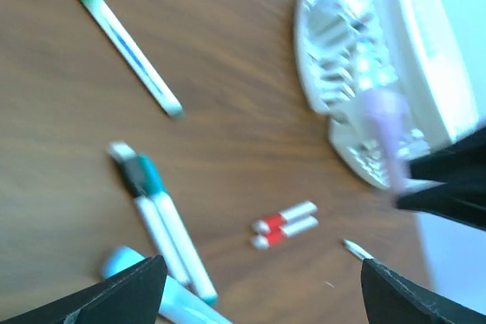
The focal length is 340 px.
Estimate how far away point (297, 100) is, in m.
0.452
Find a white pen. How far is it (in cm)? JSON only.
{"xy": [125, 157], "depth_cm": 22.8}
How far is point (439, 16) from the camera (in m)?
0.585
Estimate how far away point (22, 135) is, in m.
0.193
